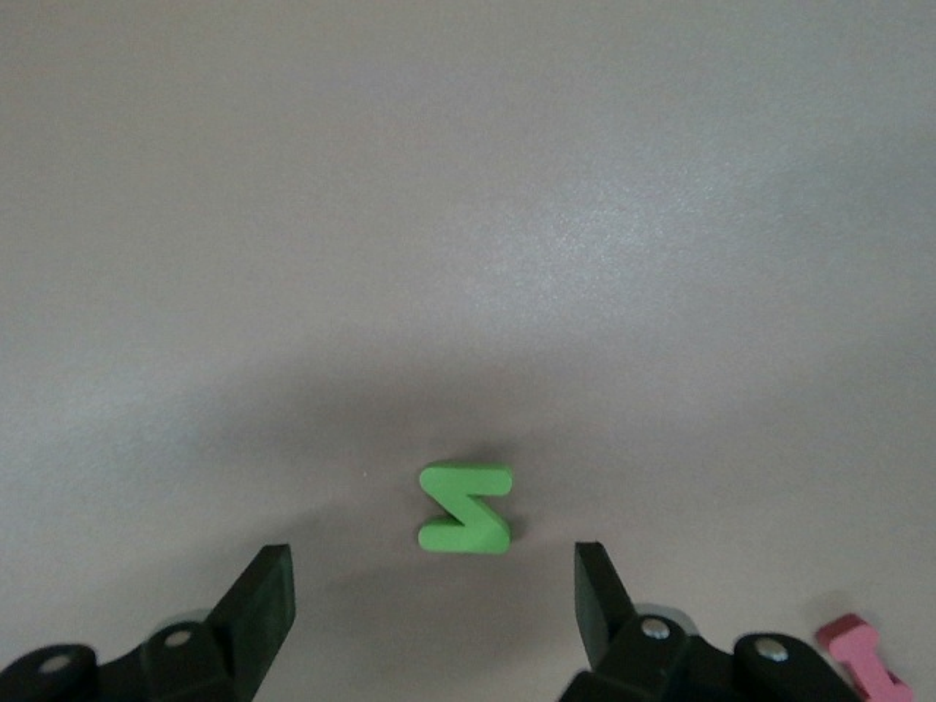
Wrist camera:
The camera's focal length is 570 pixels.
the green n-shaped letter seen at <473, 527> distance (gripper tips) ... 1.3 inches
